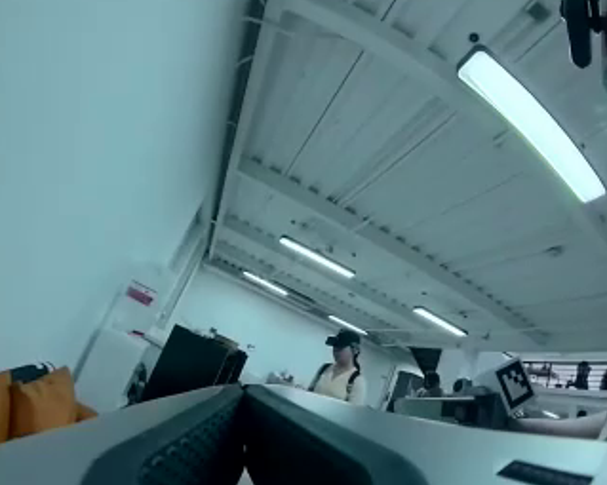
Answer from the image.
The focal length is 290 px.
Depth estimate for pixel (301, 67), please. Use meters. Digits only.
1.85
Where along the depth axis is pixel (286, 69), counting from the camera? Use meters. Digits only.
1.89
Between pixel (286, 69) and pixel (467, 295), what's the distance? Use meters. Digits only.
3.01
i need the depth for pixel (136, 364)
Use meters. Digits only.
1.37
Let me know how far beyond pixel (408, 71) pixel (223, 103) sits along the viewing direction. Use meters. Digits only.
0.61
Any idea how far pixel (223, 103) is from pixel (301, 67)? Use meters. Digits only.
0.65
